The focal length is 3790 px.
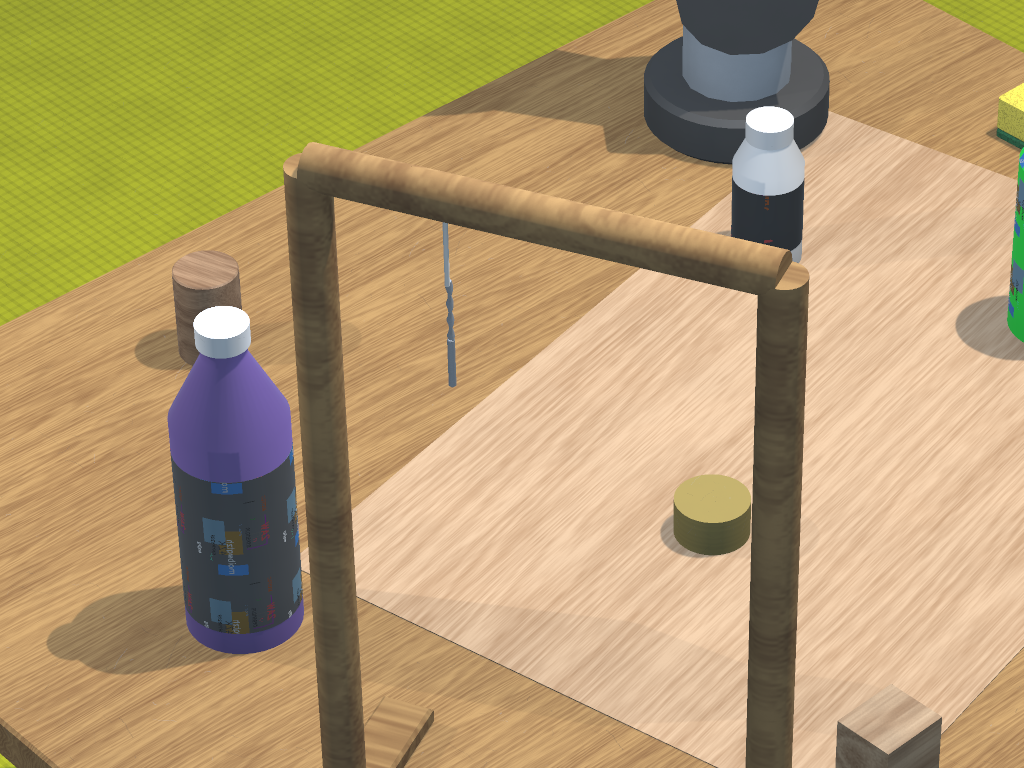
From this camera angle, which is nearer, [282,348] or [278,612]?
[278,612]

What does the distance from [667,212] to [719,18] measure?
130 mm

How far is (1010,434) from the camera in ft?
7.446

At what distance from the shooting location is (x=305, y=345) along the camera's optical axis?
1823 mm

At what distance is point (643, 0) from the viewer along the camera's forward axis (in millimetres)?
4364

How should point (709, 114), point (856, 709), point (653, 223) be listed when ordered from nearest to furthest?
point (653, 223) < point (856, 709) < point (709, 114)

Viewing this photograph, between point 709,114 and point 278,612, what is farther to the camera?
point 709,114

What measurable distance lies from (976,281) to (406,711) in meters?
0.538

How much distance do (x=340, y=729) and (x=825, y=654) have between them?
30.1 cm

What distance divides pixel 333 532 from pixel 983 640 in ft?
1.399

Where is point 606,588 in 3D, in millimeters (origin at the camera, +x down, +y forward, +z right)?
(117, 2163, 54)

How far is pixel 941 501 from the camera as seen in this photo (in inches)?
87.41

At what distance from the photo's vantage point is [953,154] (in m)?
2.510

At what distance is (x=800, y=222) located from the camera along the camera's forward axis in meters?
2.395

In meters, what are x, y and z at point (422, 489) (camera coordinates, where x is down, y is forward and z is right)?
(0.062, 2.238, -0.053)

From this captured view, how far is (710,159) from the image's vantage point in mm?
2501

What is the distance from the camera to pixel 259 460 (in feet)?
6.718

